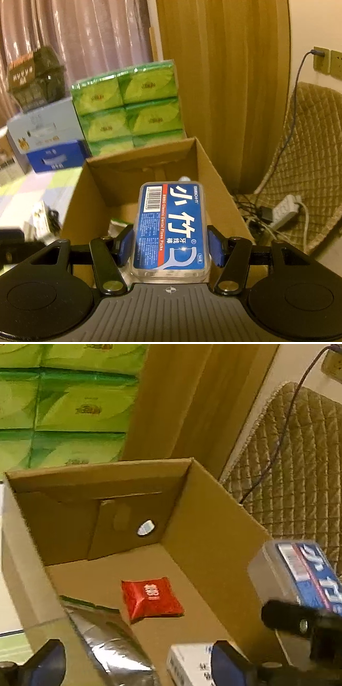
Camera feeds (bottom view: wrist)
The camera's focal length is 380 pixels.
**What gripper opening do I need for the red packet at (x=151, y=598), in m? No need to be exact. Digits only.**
0.06

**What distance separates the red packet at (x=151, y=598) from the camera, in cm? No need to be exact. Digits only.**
40

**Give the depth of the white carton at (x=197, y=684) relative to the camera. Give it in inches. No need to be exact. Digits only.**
12

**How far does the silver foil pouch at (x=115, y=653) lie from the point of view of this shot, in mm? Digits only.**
308

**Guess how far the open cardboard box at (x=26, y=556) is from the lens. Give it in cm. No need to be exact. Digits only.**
28

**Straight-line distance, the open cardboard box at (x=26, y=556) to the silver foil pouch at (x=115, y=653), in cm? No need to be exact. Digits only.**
11

